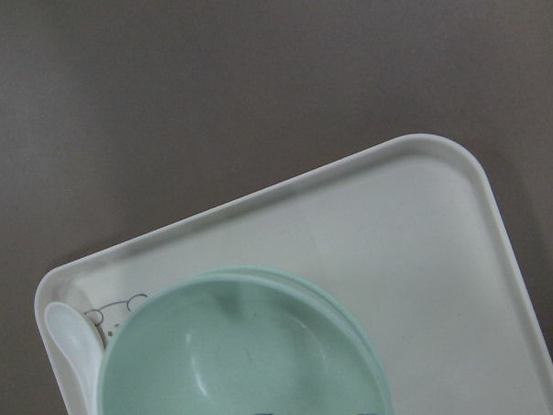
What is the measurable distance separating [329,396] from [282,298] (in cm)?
5.8

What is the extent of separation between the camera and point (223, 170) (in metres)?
0.26

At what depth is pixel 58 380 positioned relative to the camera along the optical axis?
30.5 cm

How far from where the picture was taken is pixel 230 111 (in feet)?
0.84

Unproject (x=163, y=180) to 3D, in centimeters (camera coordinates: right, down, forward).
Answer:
(-7.3, -1.8, 27.5)

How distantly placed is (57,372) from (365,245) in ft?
0.79

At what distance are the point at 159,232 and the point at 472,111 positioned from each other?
194 mm

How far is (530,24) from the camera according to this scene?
0.20 m

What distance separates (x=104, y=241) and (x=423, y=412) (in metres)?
0.23

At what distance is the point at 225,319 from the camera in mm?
237

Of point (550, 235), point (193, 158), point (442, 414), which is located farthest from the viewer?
point (193, 158)

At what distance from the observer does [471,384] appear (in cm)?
22.5

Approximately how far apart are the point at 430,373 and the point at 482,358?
2.8 centimetres

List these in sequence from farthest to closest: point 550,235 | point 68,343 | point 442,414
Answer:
point 68,343, point 442,414, point 550,235

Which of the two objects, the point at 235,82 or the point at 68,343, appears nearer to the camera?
the point at 235,82

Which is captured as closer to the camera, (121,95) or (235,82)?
(235,82)

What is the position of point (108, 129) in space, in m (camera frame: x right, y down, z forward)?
(-0.112, -0.052, 0.285)

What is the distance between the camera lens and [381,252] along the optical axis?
0.768 ft

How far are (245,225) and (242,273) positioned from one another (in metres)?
0.03

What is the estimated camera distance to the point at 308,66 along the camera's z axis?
0.785 feet

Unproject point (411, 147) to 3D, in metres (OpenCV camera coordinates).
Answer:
(0.070, -0.031, 0.219)

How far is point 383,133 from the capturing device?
0.754 feet
